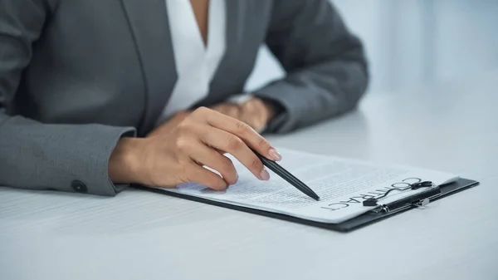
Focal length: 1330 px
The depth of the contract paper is 1.50 m.
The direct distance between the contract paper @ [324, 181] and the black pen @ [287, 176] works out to 0.06 m.
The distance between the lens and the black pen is 1.45 m.
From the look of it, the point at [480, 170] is 1.56 m from the camera.
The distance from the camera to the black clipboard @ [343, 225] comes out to 1.34 m.
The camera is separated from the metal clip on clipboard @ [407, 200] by 1.41 m.
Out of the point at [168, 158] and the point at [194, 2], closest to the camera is the point at [168, 158].
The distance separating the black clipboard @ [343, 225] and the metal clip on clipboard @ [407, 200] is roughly 0.10 m.
